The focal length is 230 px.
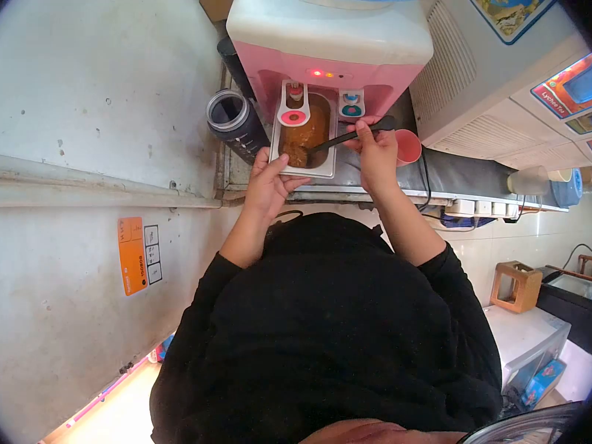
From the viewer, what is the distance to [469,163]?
48.7 centimetres

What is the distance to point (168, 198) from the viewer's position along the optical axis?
0.306 meters

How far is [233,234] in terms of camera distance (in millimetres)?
380

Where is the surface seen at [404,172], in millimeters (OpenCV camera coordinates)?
(281, -126, 533)

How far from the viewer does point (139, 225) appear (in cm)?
29.7

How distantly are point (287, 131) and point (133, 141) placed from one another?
0.919 feet

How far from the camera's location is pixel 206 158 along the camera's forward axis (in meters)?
0.533

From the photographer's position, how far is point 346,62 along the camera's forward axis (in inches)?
8.67

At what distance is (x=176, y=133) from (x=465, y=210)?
76.4 centimetres

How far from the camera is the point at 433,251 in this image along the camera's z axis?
12.39 inches

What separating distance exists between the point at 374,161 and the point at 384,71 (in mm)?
130

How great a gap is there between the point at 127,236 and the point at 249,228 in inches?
7.81

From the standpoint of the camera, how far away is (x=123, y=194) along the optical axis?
0.213 metres

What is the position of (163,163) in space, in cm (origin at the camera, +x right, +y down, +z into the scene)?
(-24.0, -10.6, 35.5)

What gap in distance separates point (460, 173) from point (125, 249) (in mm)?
771

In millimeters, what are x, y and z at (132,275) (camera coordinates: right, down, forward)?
(-245, 81, 272)

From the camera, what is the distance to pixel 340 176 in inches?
21.39

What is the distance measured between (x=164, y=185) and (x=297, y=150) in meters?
0.253
